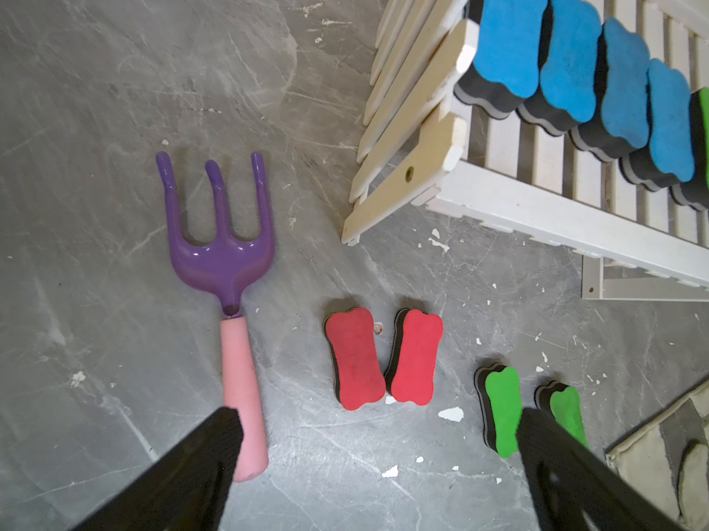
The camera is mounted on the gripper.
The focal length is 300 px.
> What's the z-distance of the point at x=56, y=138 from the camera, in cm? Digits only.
21.9
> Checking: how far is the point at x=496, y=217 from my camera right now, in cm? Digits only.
13.4
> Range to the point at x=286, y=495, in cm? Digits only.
23.4
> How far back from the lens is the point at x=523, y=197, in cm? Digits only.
13.8
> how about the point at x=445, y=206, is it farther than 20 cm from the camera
No
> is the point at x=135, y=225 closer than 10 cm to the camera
No
